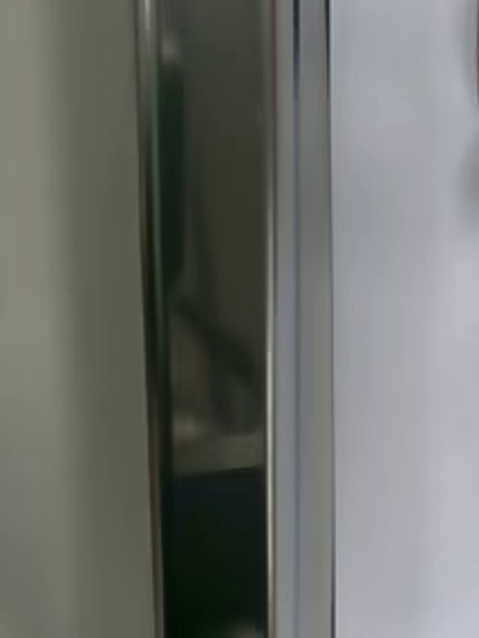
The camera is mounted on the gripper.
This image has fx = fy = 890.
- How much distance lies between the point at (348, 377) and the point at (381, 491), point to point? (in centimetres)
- 1.6 cm.
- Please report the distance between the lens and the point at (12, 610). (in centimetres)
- 11.1 cm.
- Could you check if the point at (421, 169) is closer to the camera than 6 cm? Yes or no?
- No.
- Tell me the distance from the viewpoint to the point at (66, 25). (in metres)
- 0.098 m.
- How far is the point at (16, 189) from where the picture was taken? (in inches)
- 4.0 in.
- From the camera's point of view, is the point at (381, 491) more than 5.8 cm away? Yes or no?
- Yes.
